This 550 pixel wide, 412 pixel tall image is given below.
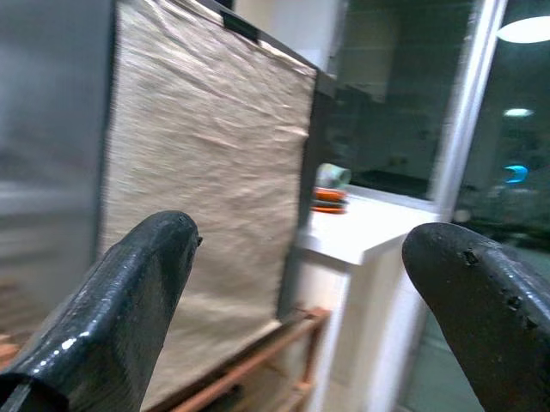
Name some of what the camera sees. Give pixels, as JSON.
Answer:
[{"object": "white counter", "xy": [361, 235]}]

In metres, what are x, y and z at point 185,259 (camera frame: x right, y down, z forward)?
(-0.023, 0.015, 0.091)

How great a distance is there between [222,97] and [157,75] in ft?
0.263

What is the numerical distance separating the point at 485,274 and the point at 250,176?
386 millimetres

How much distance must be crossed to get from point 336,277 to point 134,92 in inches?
22.22

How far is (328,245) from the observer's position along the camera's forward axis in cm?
73.1

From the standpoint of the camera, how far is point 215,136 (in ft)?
1.262

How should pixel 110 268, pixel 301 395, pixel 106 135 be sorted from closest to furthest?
pixel 110 268
pixel 106 135
pixel 301 395

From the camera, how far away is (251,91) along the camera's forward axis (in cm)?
41.8

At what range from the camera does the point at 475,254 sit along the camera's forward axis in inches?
2.83

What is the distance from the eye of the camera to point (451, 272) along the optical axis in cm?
7.9

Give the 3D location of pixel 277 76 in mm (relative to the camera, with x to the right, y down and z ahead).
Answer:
(6, -164, 449)

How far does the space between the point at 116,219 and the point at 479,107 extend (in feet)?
3.657

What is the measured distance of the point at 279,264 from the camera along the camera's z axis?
1.822 ft

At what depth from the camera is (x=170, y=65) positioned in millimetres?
327

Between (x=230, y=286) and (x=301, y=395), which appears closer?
(x=230, y=286)

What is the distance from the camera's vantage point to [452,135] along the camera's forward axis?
3.375 feet

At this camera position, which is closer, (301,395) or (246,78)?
(246,78)
